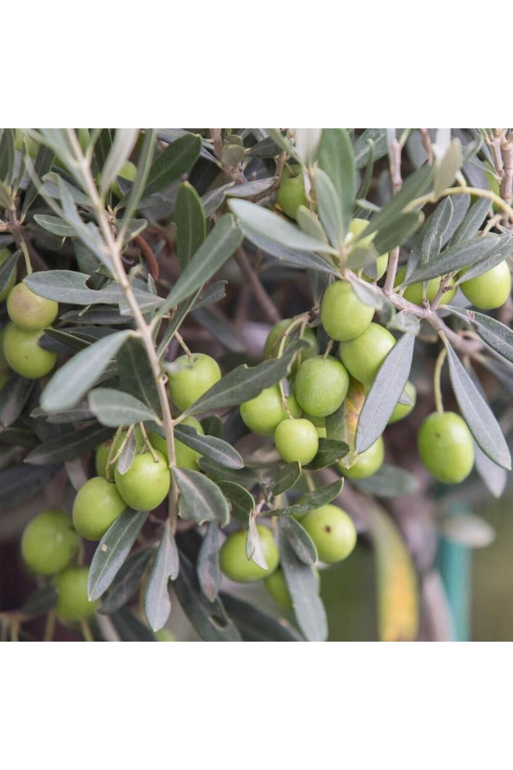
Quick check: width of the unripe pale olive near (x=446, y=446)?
1.9 centimetres

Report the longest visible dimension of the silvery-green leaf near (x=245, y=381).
3.9 centimetres

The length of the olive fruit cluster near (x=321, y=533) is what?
4.6 centimetres

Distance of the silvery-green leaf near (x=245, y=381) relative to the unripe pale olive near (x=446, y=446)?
9.4 centimetres

